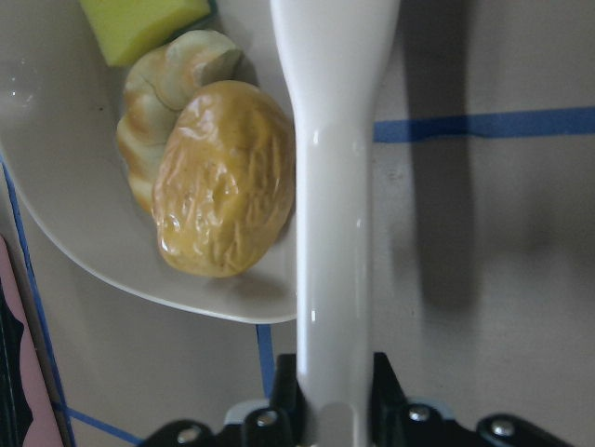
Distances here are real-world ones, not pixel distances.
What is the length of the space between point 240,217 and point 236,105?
0.046m

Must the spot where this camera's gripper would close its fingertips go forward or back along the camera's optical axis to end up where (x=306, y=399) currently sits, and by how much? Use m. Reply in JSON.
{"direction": "back", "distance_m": 0.025}

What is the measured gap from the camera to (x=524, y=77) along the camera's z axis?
6.22 inches

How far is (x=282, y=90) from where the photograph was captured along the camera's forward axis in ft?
0.673

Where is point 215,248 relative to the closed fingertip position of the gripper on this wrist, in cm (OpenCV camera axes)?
(-4.9, -4.8, 2.9)

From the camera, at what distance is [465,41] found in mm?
165

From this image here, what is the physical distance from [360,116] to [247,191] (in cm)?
6.4

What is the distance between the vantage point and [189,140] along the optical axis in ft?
0.614

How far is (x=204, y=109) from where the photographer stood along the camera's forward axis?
182mm

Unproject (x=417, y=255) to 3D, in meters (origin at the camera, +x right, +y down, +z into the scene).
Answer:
(0.053, 0.016, 0.199)

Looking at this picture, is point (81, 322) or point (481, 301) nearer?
point (481, 301)

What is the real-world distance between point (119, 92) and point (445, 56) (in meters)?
0.188

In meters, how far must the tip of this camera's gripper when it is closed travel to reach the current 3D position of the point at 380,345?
0.070

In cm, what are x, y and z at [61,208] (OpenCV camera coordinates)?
(-14.1, -0.7, 25.0)

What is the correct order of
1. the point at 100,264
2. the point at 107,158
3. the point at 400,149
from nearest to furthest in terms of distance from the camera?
the point at 400,149 → the point at 100,264 → the point at 107,158

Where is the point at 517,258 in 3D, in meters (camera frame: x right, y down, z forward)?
(0.089, 0.016, 0.178)

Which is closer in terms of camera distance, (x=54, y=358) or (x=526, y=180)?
(x=526, y=180)

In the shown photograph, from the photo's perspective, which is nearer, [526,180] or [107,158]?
[526,180]

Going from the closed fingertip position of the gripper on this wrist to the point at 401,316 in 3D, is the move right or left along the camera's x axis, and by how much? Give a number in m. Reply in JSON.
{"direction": "right", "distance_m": 0.037}

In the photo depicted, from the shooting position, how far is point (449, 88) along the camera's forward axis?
173 millimetres

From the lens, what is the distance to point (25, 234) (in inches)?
14.50

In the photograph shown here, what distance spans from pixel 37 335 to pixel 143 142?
0.280m

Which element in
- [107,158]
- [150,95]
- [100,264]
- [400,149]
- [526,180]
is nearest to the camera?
[526,180]

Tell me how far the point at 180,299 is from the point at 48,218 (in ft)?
0.302

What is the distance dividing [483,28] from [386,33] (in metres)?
0.052

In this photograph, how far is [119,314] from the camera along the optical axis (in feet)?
1.076

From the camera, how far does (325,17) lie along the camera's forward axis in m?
0.126
